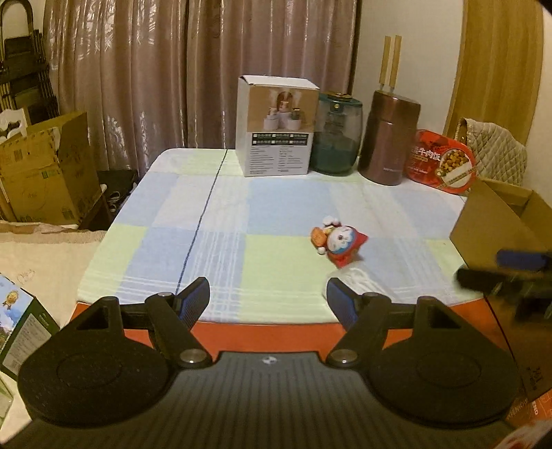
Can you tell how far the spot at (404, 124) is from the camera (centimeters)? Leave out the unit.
45.7
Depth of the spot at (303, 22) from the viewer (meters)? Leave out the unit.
1.022
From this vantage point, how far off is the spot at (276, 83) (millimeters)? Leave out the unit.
417
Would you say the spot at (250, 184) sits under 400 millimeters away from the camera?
no
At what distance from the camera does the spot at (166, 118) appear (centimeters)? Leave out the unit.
130.1
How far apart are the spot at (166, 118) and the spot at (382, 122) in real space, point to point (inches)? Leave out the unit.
48.3
